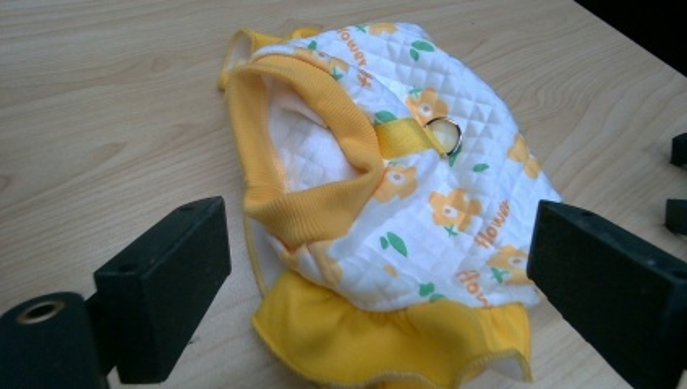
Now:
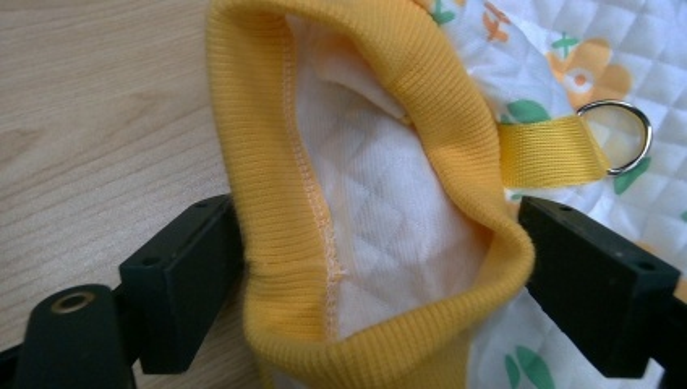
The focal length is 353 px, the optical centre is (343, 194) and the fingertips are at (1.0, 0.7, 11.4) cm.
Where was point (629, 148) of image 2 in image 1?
[453, 141]
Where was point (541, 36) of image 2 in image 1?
[403, 88]
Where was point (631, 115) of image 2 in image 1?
[451, 125]
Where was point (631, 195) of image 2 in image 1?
[455, 165]
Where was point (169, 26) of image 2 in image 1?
[194, 90]
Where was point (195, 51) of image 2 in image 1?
[210, 102]
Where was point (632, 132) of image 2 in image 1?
[454, 133]
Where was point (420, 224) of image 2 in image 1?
[333, 173]
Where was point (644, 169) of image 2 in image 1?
[460, 151]
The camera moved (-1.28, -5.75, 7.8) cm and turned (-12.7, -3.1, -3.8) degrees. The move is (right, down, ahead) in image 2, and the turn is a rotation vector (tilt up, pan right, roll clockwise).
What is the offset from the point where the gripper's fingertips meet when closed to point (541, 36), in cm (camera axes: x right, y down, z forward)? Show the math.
Match in image 1: (403, 88)
Lens distortion: small
Without the rotation = (403, 88) rotated by (12.7, 3.1, 3.8) degrees = (440, -1)
Shift in x = 440 - 541 = -101 px
Pixels from centre = 440 - 343 = 97 px
Depth = (focal length · move right - pixels from centre · move ahead) / shift = (353 · (-1.28) - 97 · 7.8) / (-101) = (-451.84 - 756.6) / (-101) = -1208.44 / (-101) = 12.0 cm
Right of the camera = (x - centre x) · depth / focal length = (541 - 343) · 12.0 / 353 = 6.7 cm
Down from the camera = (y - centre y) · depth / focal length = (36 - 194) · 12.0 / 353 = -5.4 cm
Offset = (right, down, depth) - fingertips = (6.7, -5.4, 12.0) - (1.0, 0.7, 11.4) = (5.7, -6.1, 0.6) cm
Would the fingertips close on that exact spot? no
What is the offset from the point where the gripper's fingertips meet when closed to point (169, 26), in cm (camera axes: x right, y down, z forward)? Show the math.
Match in image 1: (194, 90)
Lens distortion: small
Without the rotation = (194, 90) rotated by (12.7, 3.1, 3.8) degrees = (213, -9)
Shift in x = 213 - 169 = 44 px
Pixels from centre = 213 - 343 = -130 px
Depth = (focal length · move right - pixels from centre · move ahead) / shift = (353 · (-1.28) - (-130) · 7.8) / 44 = (-451.84 - (-1014)) / 44 = 562.16 / 44 = 12.8 cm
Right of the camera = (x - centre x) · depth / focal length = (169 - 343) · 12.8 / 353 = -6.3 cm
Down from the camera = (y - centre y) · depth / focal length = (26 - 194) · 12.8 / 353 = -6.1 cm
Offset = (right, down, depth) - fingertips = (-6.3, -6.1, 12.8) - (1.0, 0.7, 11.4) = (-7.3, -6.8, 1.4) cm
Would the fingertips close on that exact spot? no
